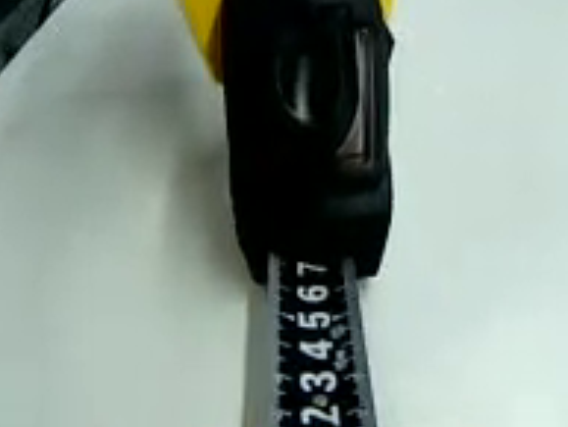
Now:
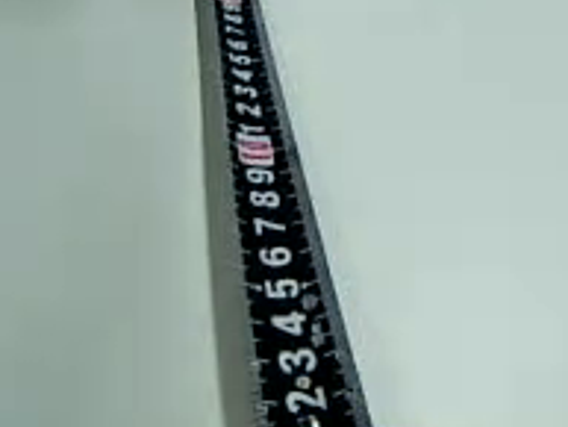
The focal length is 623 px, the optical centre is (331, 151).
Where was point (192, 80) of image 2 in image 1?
out of view
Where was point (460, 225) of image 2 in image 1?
out of view
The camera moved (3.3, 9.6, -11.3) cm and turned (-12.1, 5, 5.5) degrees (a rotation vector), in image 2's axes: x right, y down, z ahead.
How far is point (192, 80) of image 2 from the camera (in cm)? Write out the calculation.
Match in image 1: out of view, so can't triangulate
Depth ≈ 22.6 cm
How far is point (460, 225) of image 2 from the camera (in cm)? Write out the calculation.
Match in image 1: out of view, so can't triangulate
Depth ≈ 17.6 cm
